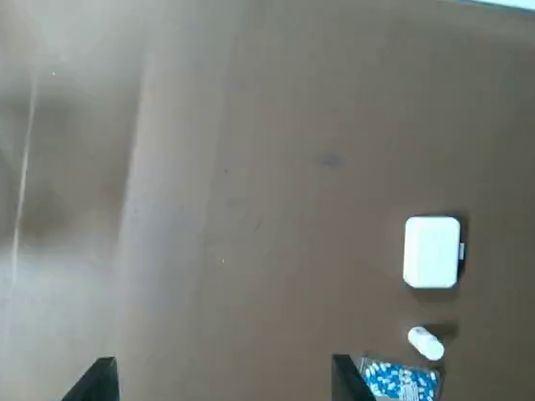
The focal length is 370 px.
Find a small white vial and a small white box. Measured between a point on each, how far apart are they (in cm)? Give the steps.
Small white vial: pixel (423, 340), depth ≈ 56.7 cm
Small white box: pixel (433, 248), depth ≈ 54.9 cm
Offset across the image ≈ 14.4 cm
Depth offset = 56.7 - 54.9 = 1.8 cm
Straight-line distance = √(offset across the image² + depth offset²) = √(14.4² + 1.8²) = 14.5 cm
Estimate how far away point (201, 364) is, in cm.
60.7
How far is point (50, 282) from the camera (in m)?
0.593
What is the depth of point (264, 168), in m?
0.571
